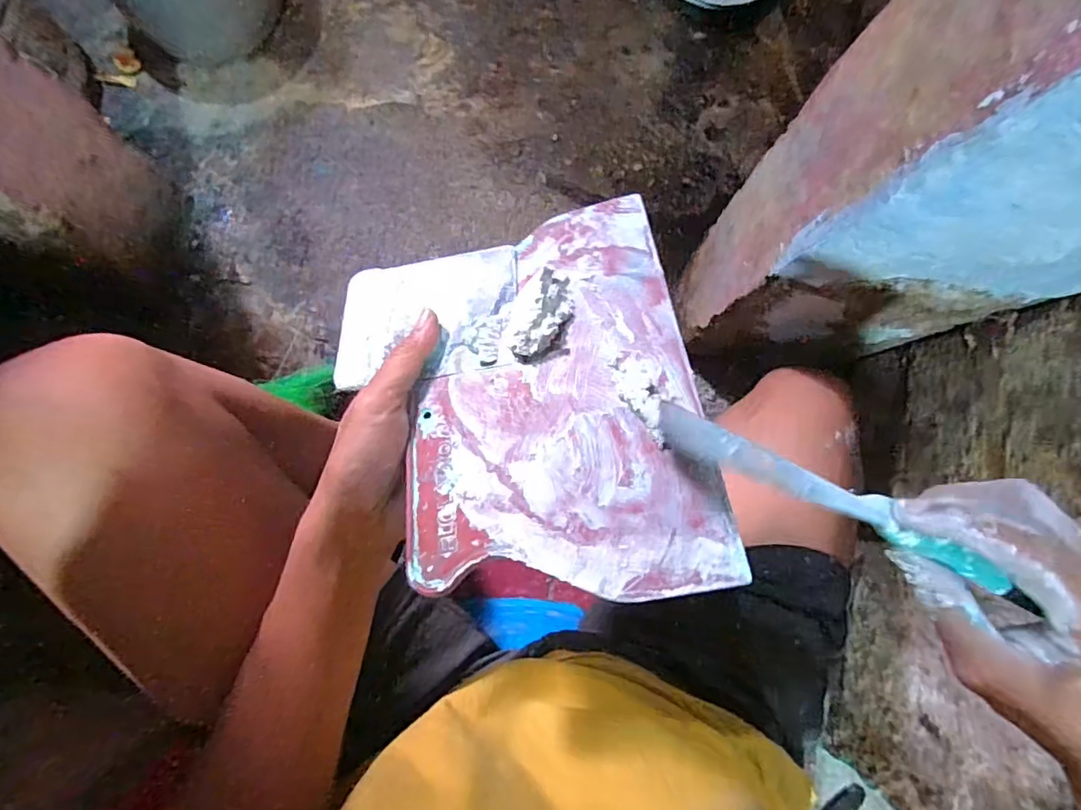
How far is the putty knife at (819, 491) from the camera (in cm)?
23.6
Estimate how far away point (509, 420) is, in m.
0.268
